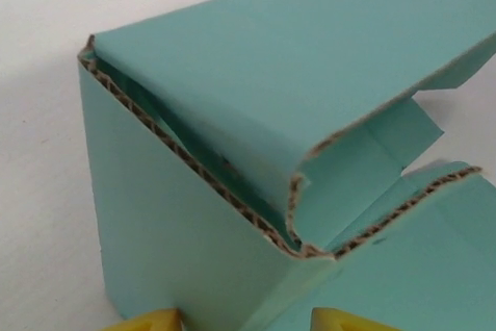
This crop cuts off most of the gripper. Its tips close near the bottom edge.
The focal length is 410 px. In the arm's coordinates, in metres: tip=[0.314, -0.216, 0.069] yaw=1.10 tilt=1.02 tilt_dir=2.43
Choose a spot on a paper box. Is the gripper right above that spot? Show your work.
Paper box: at (257, 126)
Going straight down, the gripper lands at: (240, 330)
Offset right in the picture ≈ -0.015 m (measured parallel to the ground, though from here the point appears right of the landing spot)
Offset up in the picture ≈ 0.020 m
Picture right, in the arm's axes = (cos(yaw), sin(yaw)) = (cos(1.10), sin(1.10)) = (0.454, 0.891)
Picture up, in the arm's axes = (-sin(yaw), cos(yaw)) = (-0.891, 0.454)
Move = offset right * picture right + offset up * picture up = -0.015 * (0.454, 0.891) + 0.020 * (-0.891, 0.454) = (-0.025, -0.004) m
Goal = tip + move = (0.314, -0.216) + (-0.025, -0.004) = (0.289, -0.220) m
Length of the move = sqrt((-0.025)^2 + (-0.004)^2) = 0.025 m
Lined up (within 0.02 m)? 0.025 >= 0.02, so no
